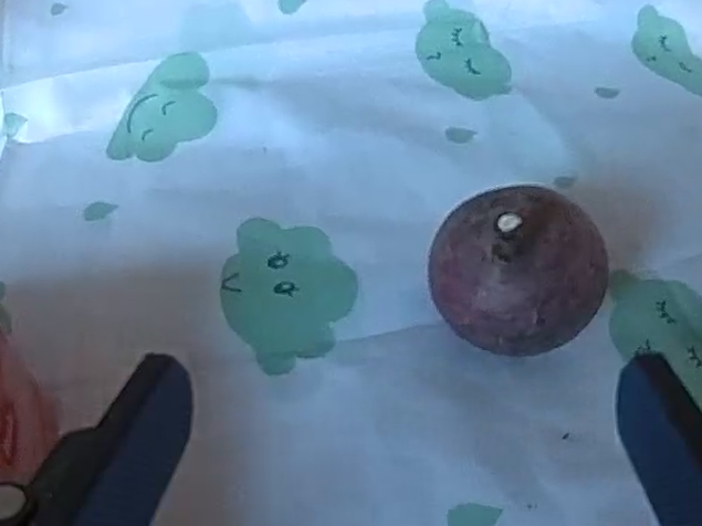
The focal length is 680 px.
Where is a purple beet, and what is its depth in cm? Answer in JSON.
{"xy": [517, 269], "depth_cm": 17.4}
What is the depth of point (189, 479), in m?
0.163
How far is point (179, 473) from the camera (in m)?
0.164
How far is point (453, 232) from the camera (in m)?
0.189
